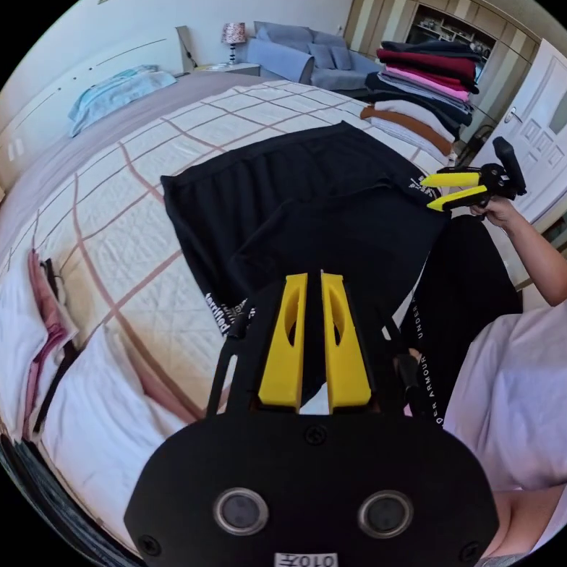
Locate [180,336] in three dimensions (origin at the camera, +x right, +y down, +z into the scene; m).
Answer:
(-0.133, 0.067, 0.239)

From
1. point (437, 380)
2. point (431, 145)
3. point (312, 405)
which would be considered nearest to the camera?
point (312, 405)

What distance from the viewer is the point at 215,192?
0.348 metres

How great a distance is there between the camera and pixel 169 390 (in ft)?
0.685

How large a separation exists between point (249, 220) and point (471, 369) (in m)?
0.487

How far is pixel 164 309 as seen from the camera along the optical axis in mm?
253

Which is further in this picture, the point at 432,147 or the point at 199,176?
the point at 432,147

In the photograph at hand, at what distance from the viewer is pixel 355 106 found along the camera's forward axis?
0.656 meters

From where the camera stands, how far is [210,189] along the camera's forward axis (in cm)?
35.1

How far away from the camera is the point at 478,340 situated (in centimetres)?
27.9

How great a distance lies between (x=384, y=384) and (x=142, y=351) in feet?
0.927

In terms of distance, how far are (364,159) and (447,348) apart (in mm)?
489

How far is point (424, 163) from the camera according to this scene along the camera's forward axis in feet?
1.557

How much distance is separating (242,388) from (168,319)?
230mm

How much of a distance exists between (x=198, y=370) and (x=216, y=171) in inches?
14.66

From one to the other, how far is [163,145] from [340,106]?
2.311ft

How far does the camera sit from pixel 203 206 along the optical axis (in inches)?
13.03

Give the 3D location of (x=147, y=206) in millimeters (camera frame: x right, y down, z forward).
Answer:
(-270, -147, 336)

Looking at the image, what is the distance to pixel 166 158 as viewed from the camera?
41.0cm

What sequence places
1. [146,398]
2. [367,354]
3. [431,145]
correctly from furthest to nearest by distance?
[431,145] → [146,398] → [367,354]

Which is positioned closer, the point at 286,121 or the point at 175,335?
the point at 175,335

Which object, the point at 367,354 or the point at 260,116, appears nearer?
the point at 367,354

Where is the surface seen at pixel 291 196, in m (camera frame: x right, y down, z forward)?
(0.011, -0.158, 0.350)
